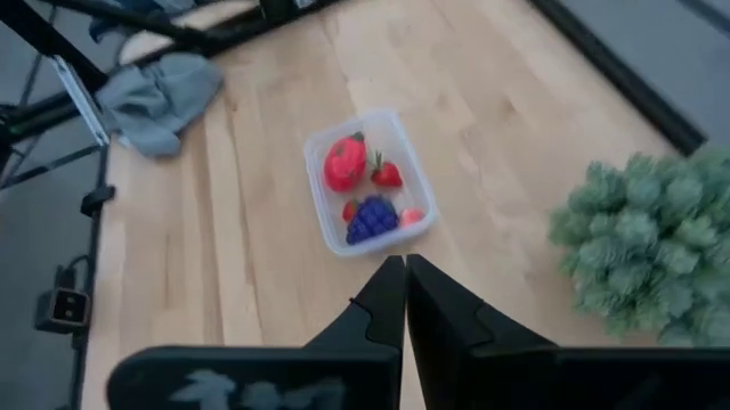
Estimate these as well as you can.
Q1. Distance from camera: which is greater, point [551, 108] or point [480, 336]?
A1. Point [551, 108], by depth.

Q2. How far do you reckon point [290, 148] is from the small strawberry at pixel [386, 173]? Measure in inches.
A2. Around 6.7 in.

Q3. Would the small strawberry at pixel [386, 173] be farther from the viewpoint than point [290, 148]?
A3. no

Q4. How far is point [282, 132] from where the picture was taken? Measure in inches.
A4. About 21.5 in.

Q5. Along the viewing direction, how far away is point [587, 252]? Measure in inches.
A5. Its depth is about 10.4 in.

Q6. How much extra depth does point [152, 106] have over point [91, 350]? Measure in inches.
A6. 5.0 in more distance.

